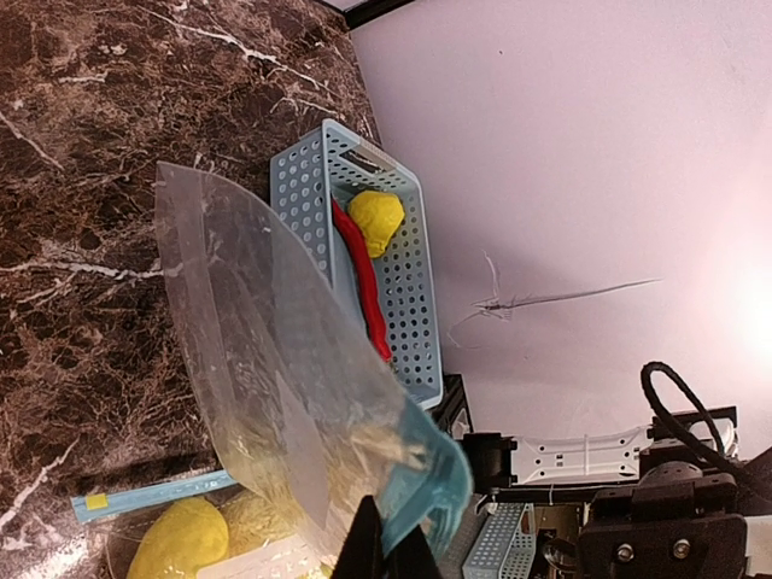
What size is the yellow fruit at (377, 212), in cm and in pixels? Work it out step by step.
True span: about 7.0 cm
Edges: (366, 190), (391, 240)
Span in pixels = sqrt((391 - 366)^2 + (240 - 190)^2) = 56 px
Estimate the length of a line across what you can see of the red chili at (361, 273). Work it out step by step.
True span: about 19.9 cm
Edges: (342, 209), (389, 361)
Span in pixels = sqrt((389 - 342)^2 + (361 - 209)^2) = 159 px
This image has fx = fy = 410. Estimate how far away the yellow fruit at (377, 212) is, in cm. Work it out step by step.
Depth = focal length * true span / span in pixels = 410 * 7.0 / 56 = 51.2 cm
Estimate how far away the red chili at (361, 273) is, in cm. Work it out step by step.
Depth = focal length * true span / span in pixels = 410 * 19.9 / 159 = 51.3 cm
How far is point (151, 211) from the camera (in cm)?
29.1
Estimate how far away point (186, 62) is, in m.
0.329
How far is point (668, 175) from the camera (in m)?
0.522
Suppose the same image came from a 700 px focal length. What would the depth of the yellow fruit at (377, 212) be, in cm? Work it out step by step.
Depth = focal length * true span / span in pixels = 700 * 7.0 / 56 = 87.5 cm
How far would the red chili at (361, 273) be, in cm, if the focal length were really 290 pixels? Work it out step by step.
Depth = focal length * true span / span in pixels = 290 * 19.9 / 159 = 36.3 cm
